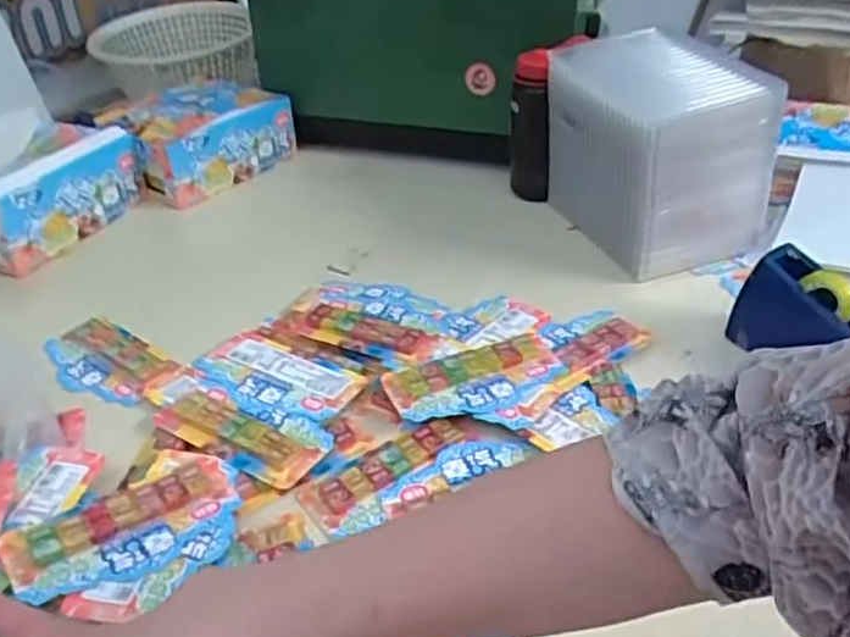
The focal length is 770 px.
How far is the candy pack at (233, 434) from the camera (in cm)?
61.0
